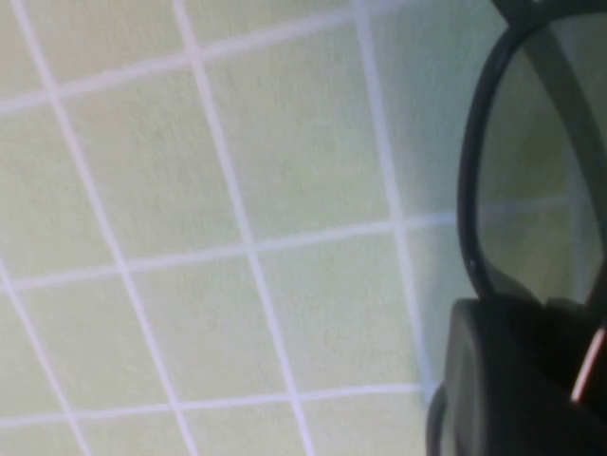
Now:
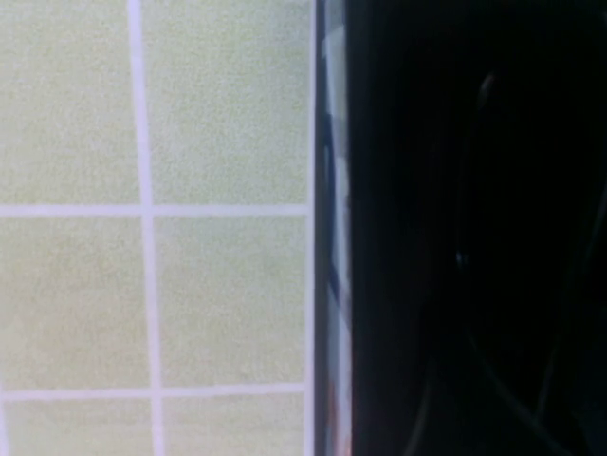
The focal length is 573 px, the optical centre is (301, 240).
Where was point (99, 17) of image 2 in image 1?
out of view
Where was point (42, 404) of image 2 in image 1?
out of view
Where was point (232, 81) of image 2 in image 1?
out of view
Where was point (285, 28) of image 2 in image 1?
out of view
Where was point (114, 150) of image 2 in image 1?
out of view
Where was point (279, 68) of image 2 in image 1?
out of view
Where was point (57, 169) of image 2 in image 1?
out of view
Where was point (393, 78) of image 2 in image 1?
out of view
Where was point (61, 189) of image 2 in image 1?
out of view
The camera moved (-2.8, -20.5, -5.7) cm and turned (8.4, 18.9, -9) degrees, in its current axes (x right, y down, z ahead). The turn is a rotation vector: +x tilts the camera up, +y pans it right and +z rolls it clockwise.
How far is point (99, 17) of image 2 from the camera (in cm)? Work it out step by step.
In image 1: out of view, so can't triangulate
Depth by eye ~ 12.4 cm
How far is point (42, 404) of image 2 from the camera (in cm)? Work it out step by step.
In image 1: out of view, so can't triangulate
Depth by eye ~ 14.7 cm
